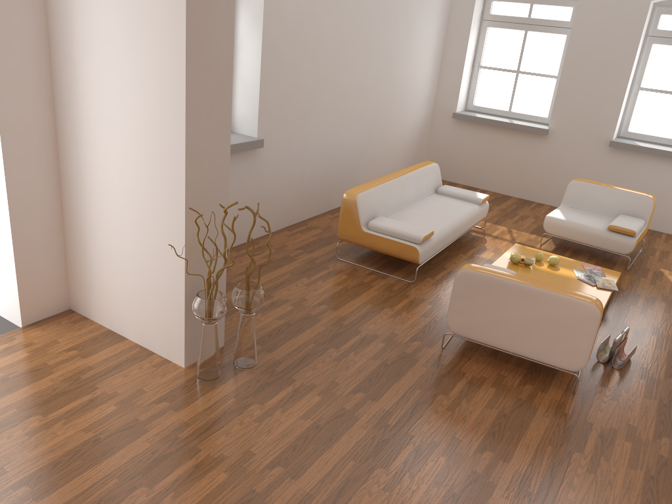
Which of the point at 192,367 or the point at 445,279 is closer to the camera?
the point at 192,367

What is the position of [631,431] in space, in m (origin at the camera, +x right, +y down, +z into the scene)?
(1.74, 1.06, 3.42)

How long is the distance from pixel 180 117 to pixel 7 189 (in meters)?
1.27

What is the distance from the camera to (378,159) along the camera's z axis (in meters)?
7.45

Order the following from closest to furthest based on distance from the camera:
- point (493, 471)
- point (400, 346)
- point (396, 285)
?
point (493, 471) < point (400, 346) < point (396, 285)

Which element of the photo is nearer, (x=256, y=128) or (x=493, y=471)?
(x=493, y=471)

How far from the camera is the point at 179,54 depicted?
9.53ft

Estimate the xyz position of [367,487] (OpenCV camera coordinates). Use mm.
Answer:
(150, 1132, 2801)

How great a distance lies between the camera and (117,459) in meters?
2.81

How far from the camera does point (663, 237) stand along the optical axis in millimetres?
7108

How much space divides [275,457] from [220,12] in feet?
7.50

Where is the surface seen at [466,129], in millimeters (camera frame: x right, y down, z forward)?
(1860, -1748, 8312)

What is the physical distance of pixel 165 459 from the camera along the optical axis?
2.84 m

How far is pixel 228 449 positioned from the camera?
116 inches

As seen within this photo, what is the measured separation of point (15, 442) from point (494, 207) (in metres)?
6.15

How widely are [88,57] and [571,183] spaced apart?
207 inches

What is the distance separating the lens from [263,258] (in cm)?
527

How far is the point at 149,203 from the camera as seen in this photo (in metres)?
3.33

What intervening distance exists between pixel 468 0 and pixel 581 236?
376cm

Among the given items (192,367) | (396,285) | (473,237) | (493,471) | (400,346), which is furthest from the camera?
(473,237)

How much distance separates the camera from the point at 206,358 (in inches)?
134

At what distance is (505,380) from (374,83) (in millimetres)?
4182

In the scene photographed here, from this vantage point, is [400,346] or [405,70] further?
[405,70]
